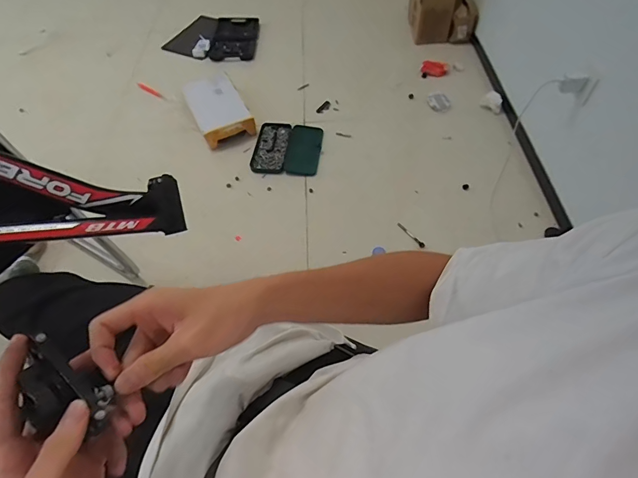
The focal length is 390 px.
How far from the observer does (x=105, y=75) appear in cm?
167.0

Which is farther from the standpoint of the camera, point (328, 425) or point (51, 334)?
point (51, 334)

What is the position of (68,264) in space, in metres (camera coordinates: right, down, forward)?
(-0.765, 0.077, 1.183)

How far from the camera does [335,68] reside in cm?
160.4

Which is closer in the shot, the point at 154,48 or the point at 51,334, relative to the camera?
the point at 51,334

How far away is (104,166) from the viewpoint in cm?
134.1

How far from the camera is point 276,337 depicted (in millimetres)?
448

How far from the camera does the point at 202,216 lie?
1.307m

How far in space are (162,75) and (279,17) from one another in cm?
63.9

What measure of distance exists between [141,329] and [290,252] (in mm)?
931

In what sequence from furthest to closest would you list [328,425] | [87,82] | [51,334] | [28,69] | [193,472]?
[28,69]
[87,82]
[51,334]
[193,472]
[328,425]

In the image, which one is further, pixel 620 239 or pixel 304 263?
pixel 304 263

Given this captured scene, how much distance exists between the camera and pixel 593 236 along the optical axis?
26.5 centimetres

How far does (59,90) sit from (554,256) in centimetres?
203.4

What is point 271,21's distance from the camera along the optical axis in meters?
1.855

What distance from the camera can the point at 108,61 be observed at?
1797mm

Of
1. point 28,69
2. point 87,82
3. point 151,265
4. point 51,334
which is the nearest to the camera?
point 51,334

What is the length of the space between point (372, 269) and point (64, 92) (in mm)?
1844

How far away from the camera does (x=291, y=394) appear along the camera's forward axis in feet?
1.072

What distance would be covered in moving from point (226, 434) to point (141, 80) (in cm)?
163.5

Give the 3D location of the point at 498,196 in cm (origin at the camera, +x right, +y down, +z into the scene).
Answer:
(58.4, -13.7, 126.0)

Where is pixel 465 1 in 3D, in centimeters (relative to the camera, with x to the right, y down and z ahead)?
(57.4, -93.0, 152.0)

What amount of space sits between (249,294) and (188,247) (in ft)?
3.324
